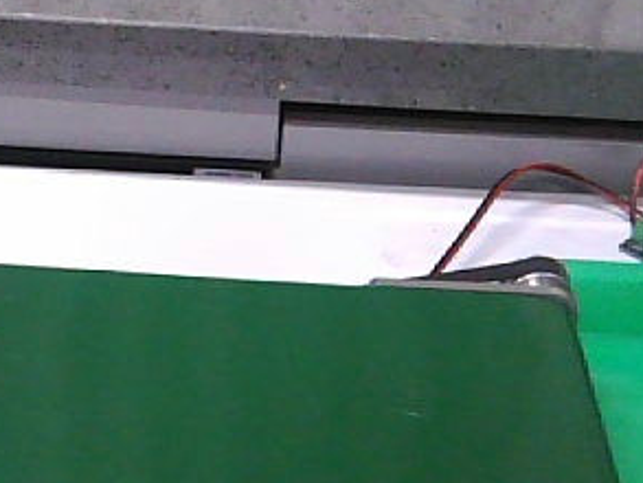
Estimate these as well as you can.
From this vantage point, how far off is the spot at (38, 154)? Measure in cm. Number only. 61.2
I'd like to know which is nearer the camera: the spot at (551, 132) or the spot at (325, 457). spot at (325, 457)
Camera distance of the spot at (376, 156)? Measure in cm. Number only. 61.5
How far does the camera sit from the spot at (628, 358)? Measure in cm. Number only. 50.6
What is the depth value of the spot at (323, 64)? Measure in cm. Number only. 56.1
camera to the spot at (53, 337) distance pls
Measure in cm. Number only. 38.7
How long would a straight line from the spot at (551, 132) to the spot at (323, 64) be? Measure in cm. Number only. 13.5
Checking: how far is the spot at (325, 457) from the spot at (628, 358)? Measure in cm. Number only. 20.7
